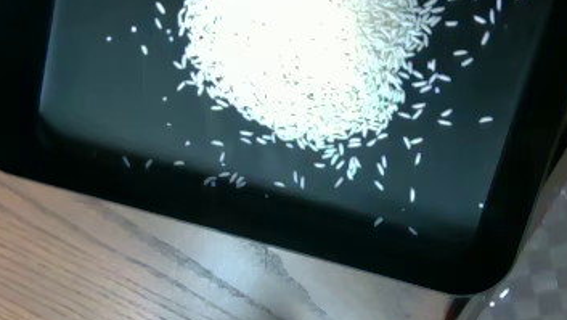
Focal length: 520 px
Please determine how far apart the point at <113, 12> and the point at <415, 100> are. (Unit: centimetres) Around 16.5 centimeters
How much distance separates the camera from the point at <60, 123>, in centimetres? Around 29.6 centimeters
Does the gap between the lens and the point at <358, 132> exceed 14 centimeters? Return a boolean. True
The point at <113, 12> is how far from the camera, in centimetres? Around 28.4 centimeters
What is the Euclidean distance between the point at <232, 18> and the point at <301, 261>, in centimetres? Around 13.5 centimeters
